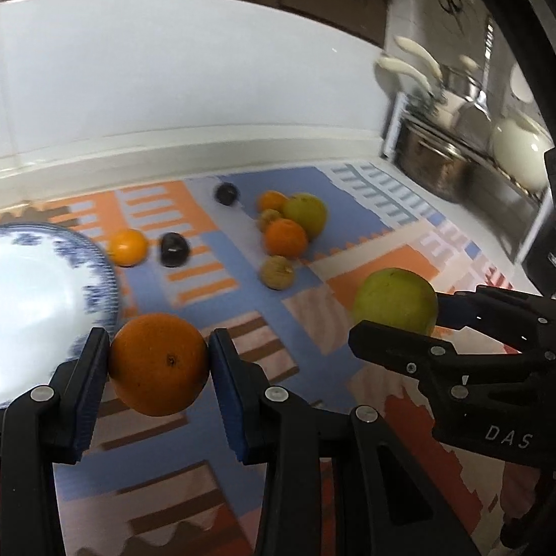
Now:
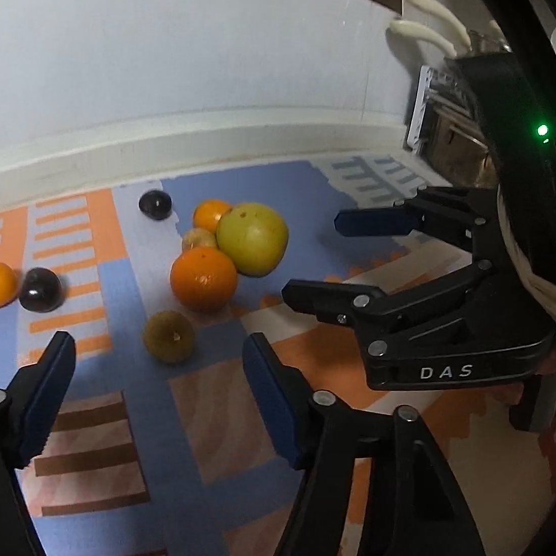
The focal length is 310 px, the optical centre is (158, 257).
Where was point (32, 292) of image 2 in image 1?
[172, 250]
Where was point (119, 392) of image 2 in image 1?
[255, 311]
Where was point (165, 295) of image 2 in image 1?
[258, 252]
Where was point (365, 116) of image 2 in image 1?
[352, 132]
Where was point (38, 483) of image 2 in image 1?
hidden
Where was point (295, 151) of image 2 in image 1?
[303, 159]
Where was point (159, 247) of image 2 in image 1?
[239, 223]
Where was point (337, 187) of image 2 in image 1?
[339, 186]
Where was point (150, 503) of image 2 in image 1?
[302, 372]
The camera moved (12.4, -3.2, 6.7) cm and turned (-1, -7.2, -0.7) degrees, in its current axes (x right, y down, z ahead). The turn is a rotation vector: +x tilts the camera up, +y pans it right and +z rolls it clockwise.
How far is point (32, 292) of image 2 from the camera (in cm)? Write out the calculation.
In image 1: (172, 250)
Lens distortion: too large to triangulate
Estimated depth ≈ 18.4 cm
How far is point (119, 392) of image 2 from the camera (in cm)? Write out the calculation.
In image 1: (255, 311)
Lens distortion: too large to triangulate
Estimated depth ≈ 15.2 cm
